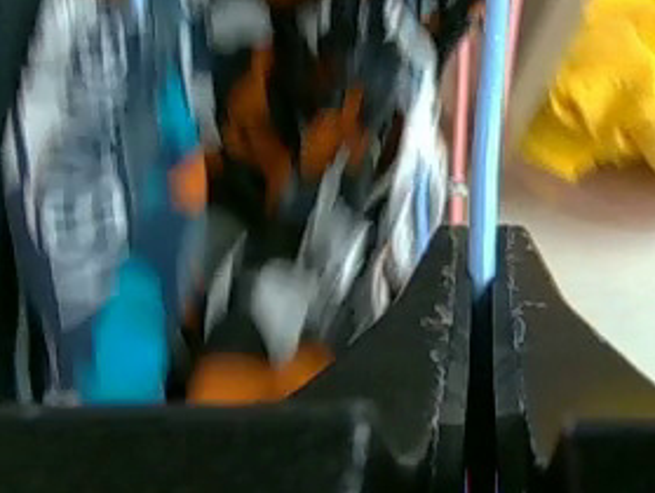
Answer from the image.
1. Which is more close to camera, point (113, 43) or point (520, 327)? Return JSON.
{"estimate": "point (520, 327)"}
2. Is point (583, 55) nearer the camera than point (69, 156) is? Return JSON.
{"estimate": false}
3. Point (80, 416) is it farther from camera than point (111, 88)? Return JSON.
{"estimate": false}
4. What's the camera's distance to point (343, 491)? Report lengths in centimetres. Round it. Return JSON.
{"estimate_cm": 4}
5. Using depth, how far is point (69, 156) from point (113, 43)? Report lengths in centimetres. Round it. Return JSON.
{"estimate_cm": 4}
6. How far from point (343, 491) is point (583, 55)? Report lengths in centimetres. Round it. Return JSON.
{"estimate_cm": 60}
7. Work out how far point (520, 327) is from point (111, 88). Report lengths in centimetres. Round it. Return JSON.
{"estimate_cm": 19}
